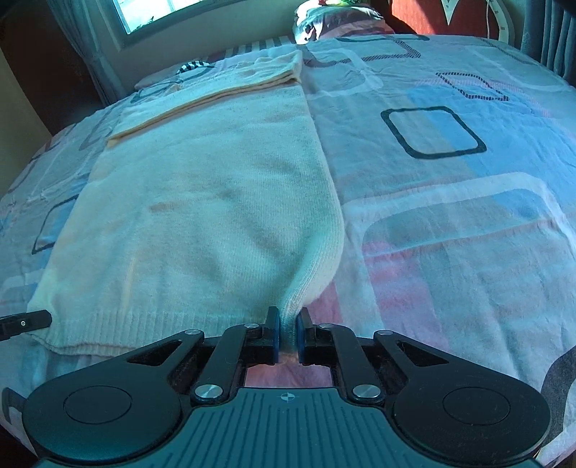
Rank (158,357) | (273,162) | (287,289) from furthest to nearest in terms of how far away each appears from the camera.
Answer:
(273,162), (287,289), (158,357)

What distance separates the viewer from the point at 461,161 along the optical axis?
0.721 feet

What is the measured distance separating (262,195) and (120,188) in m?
0.215

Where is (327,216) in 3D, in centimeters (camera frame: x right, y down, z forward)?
(3.1, -2.5, 20.7)

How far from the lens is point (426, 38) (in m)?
0.467

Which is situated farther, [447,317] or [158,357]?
[447,317]

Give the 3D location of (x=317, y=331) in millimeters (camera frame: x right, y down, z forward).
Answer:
(11, 31, 99)

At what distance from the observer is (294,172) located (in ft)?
0.802

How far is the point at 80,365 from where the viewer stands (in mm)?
172

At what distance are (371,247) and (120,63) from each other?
2484 mm

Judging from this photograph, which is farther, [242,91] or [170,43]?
[170,43]

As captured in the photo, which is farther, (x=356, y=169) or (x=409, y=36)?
(x=409, y=36)

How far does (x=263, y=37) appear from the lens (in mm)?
1591

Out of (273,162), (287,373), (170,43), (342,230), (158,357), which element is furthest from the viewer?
(170,43)

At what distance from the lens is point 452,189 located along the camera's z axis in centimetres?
20.4

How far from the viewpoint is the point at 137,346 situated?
0.171 metres

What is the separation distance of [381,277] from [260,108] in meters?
0.282

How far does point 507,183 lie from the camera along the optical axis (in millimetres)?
194

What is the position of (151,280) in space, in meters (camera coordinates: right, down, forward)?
(-0.115, 0.027, 0.205)

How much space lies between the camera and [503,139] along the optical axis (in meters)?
0.226

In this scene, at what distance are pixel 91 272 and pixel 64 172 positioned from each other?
0.395m

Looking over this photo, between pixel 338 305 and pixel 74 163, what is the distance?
2.013ft

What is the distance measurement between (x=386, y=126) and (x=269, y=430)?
0.309m
